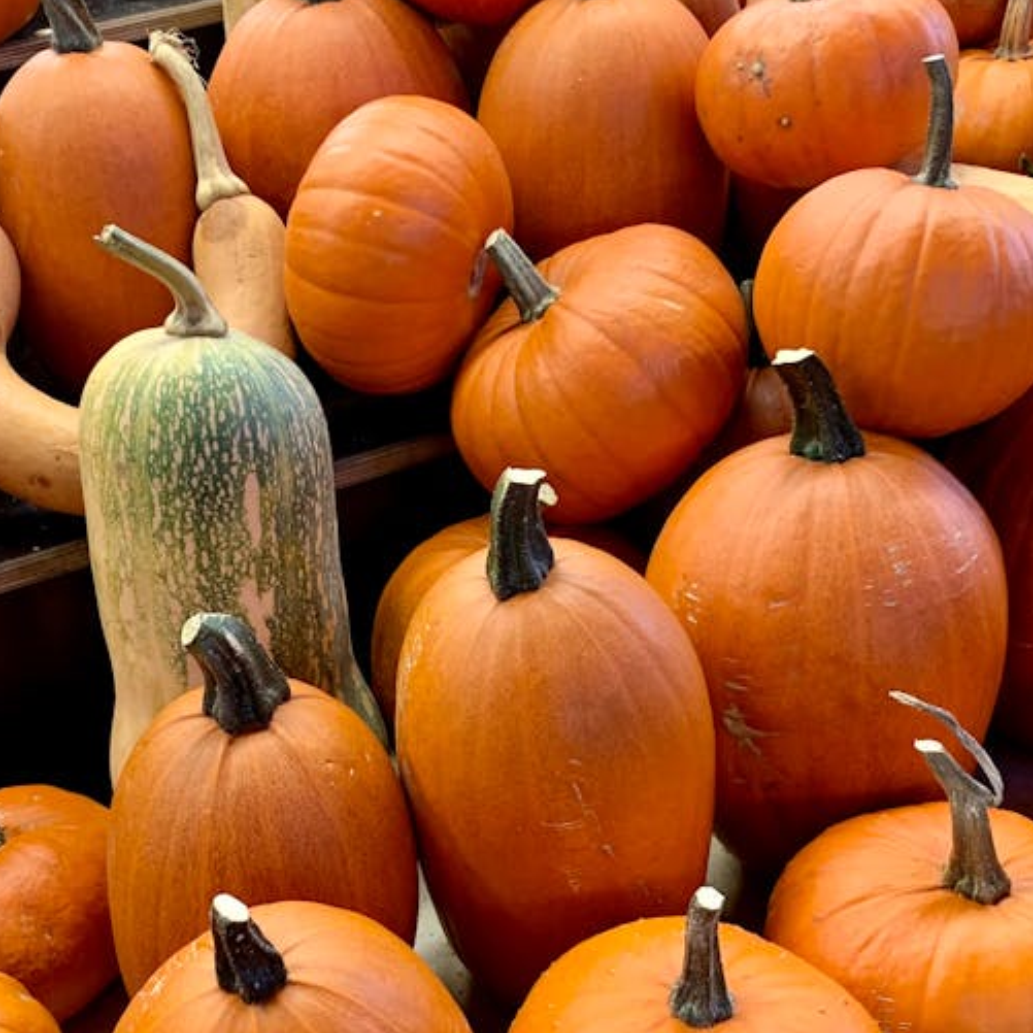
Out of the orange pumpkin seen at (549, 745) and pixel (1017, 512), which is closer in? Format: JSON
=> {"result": "orange pumpkin seen at (549, 745)"}
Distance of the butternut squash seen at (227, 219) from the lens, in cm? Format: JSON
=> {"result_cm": 126.9}
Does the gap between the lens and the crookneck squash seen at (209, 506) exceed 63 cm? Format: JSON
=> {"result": true}
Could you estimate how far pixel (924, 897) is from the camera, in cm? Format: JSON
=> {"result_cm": 100.1}
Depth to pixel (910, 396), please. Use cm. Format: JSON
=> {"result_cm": 109.3}
